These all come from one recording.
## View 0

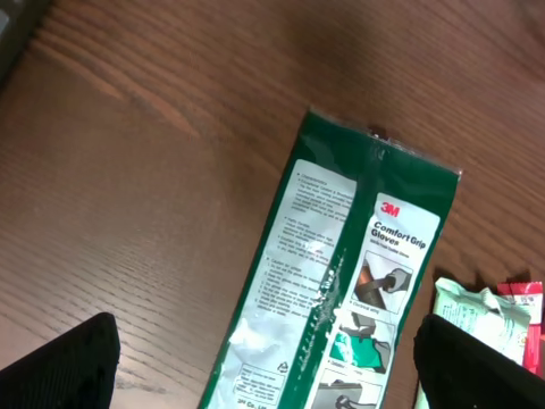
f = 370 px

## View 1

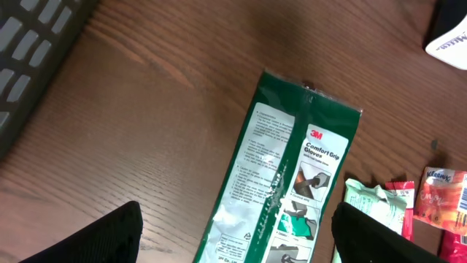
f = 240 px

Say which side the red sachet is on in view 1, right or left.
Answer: Right.
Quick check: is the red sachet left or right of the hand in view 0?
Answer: Right.
